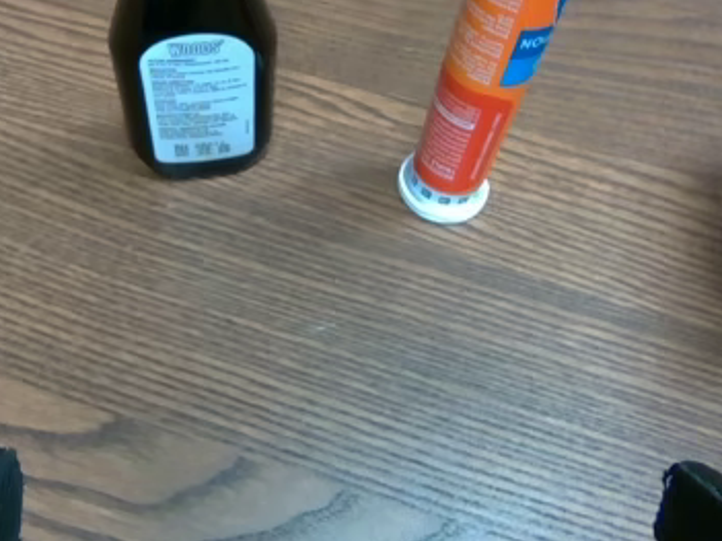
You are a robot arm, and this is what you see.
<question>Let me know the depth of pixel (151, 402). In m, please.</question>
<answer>0.198 m</answer>
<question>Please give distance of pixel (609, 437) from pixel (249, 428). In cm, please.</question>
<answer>11.2 cm</answer>
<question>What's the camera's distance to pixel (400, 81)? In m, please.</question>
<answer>0.287 m</answer>
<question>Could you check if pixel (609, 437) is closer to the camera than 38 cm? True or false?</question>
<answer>true</answer>
